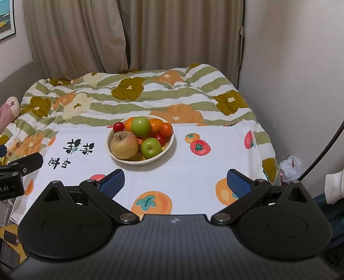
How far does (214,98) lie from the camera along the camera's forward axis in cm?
97.5

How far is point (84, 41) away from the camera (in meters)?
1.117

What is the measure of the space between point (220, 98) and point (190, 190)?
2.551 feet

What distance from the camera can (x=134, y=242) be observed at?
4.2 cm

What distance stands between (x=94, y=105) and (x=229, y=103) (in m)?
0.847

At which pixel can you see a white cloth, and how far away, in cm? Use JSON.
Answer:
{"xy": [182, 168], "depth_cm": 40.4}

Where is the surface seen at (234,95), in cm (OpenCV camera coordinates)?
(38.4, -22.8, 94.8)

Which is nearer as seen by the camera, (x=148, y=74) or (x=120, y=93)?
(x=120, y=93)

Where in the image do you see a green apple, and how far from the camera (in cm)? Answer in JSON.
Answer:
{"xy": [150, 147], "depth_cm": 39.6}

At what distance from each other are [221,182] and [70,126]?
2.942 feet

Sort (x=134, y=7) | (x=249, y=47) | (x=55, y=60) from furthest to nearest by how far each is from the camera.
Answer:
(x=55, y=60) > (x=249, y=47) > (x=134, y=7)

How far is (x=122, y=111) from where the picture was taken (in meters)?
0.917

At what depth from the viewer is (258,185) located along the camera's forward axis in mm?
81

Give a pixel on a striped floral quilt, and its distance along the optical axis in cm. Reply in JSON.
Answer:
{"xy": [133, 95], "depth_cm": 101.4}

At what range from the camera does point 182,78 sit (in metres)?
1.226

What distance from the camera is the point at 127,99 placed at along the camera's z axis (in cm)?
101.9

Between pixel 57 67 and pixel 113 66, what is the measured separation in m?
0.712

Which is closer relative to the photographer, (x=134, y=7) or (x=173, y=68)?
(x=134, y=7)

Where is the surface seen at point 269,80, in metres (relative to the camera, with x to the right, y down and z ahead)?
(0.655, -0.357, 0.919)

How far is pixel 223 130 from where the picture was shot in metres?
0.508
